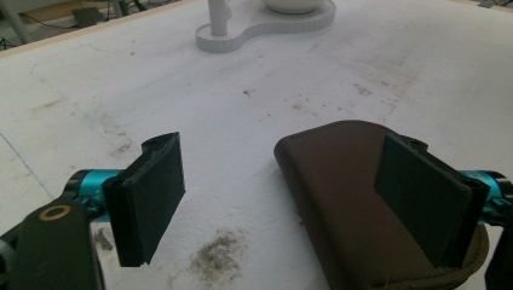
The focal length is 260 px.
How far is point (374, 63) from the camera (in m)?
0.308
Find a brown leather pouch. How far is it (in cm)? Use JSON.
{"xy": [370, 256], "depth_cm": 11.8}
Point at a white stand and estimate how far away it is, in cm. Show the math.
Location: (255, 21)
Endpoints: (200, 26), (326, 26)
Apparent span = 326 - 200 = 126 px
Real span ~ 17.9 cm
Distance = focal length * real span / apparent span = 260 * 17.9 / 126 = 36.9 cm
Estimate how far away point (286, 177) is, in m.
0.168
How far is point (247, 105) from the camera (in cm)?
24.1
